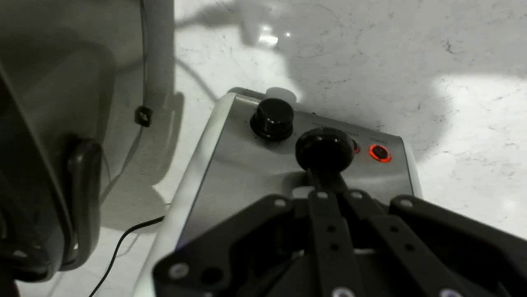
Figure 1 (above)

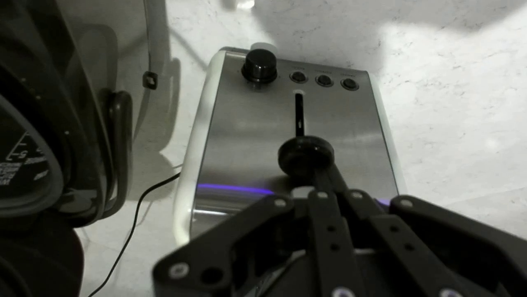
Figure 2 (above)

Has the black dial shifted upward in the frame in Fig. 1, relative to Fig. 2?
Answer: No.
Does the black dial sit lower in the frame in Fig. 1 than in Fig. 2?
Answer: Yes.
